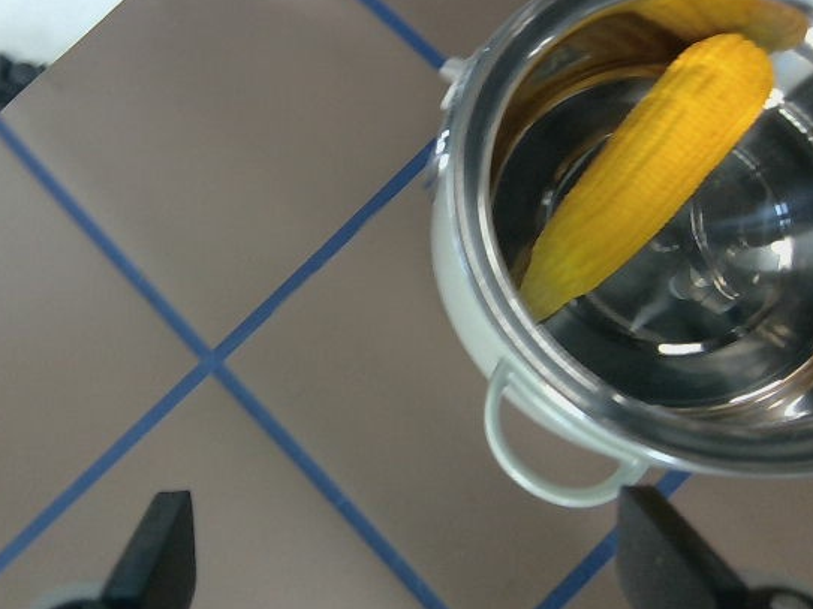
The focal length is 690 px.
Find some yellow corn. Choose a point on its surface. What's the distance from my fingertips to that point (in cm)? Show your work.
Where the fingertips would meet: pixel (398, 503), depth ≈ 16.0 cm
Yellow corn: pixel (708, 96), depth ≈ 33.4 cm
Ahead = object depth − fingertip depth = 33.4 − 16.0 = 17.4 cm
Right of the fingertips ≈ 16.3 cm
Down from the fingertips ≈ -13.3 cm
Total distance = √(ahead² + right² + down²) = √(17.4² + 16.3² + (-13.3)²) = 27.3 cm
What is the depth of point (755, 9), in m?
0.326
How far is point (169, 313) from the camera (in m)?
0.441
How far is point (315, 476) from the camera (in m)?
0.412
